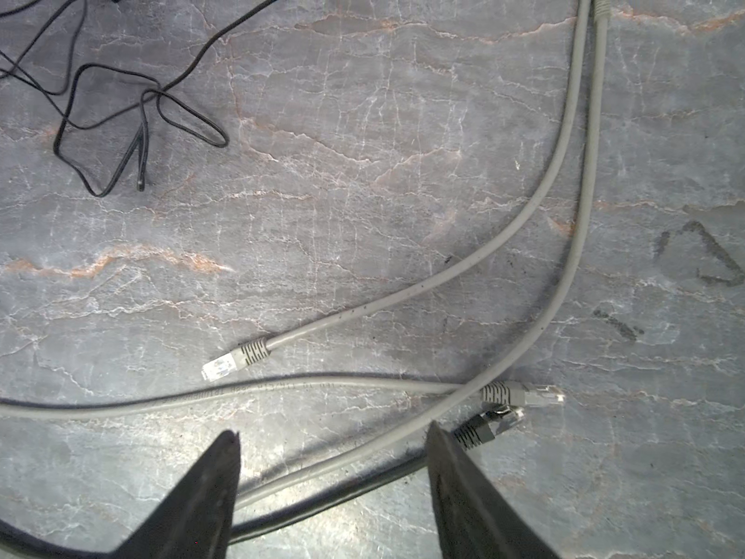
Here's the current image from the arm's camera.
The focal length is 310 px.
How far away does the loose grey network plug at (x=236, y=360) sit from the point where this was shot? Answer in inches. Return JSON.
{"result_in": 7.7}
lateral offset of the loose grey network plug at (x=236, y=360) from the gripper fingers? Answer in inches. Return JSON. Use signs: + is right.
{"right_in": -2.3}
